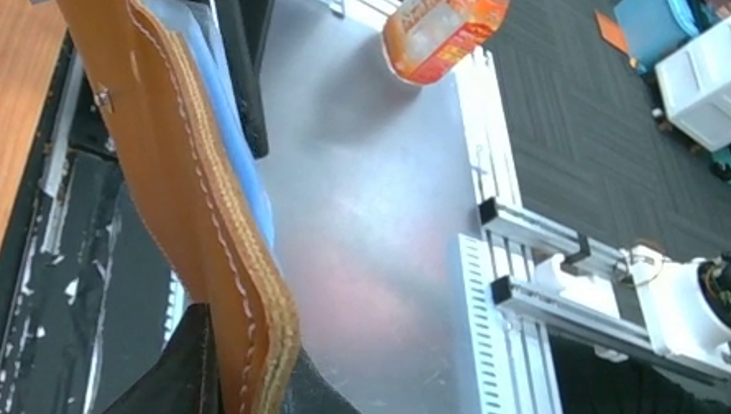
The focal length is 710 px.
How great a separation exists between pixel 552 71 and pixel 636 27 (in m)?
1.048

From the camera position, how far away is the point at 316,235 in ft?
2.300

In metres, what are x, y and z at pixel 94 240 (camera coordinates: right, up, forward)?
(-0.216, -0.026, 0.540)

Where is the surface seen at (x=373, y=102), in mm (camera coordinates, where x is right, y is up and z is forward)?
(6, 125, 875)

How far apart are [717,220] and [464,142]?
3.130 metres

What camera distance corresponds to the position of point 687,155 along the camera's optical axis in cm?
385.0

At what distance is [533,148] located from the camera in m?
2.882

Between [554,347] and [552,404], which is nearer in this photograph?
[552,404]

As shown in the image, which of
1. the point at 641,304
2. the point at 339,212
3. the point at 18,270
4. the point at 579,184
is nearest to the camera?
the point at 18,270

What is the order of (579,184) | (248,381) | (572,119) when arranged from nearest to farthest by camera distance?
(248,381) → (579,184) → (572,119)

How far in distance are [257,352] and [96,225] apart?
19.72 inches

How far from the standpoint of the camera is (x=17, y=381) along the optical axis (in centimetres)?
45.1

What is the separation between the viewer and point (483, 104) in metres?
1.036

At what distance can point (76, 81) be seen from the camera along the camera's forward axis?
60.4 centimetres

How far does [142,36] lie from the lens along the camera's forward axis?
11.2cm

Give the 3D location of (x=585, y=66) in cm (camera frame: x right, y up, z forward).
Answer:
(102.3, 66.3, 360.3)

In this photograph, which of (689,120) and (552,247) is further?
(689,120)

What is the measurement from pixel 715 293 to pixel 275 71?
60.6 cm

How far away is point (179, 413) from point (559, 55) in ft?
11.796

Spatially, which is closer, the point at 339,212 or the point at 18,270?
the point at 18,270

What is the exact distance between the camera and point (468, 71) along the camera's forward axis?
1055 millimetres

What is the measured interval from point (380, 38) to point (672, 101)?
3171 millimetres

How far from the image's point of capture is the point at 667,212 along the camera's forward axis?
337.2cm
